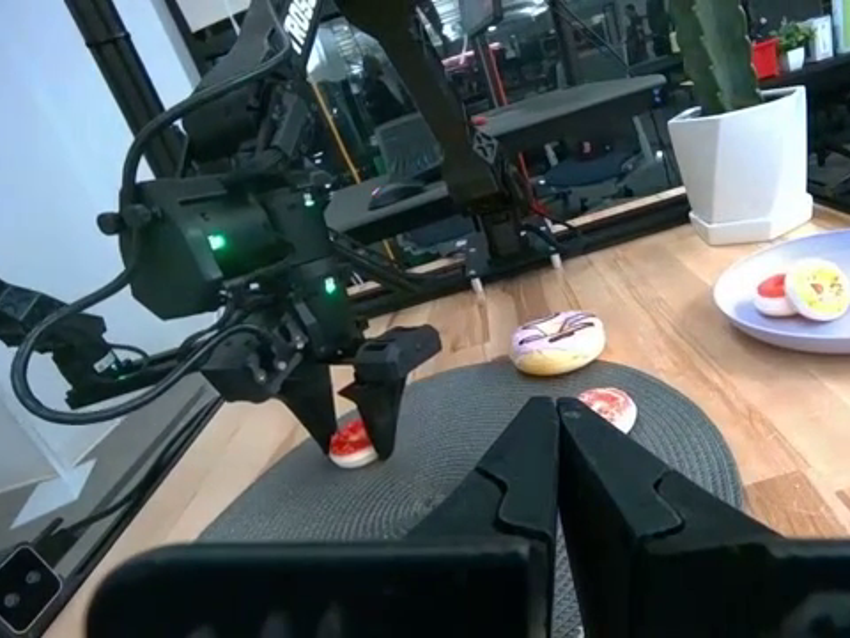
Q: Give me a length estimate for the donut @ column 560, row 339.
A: about 0.079m
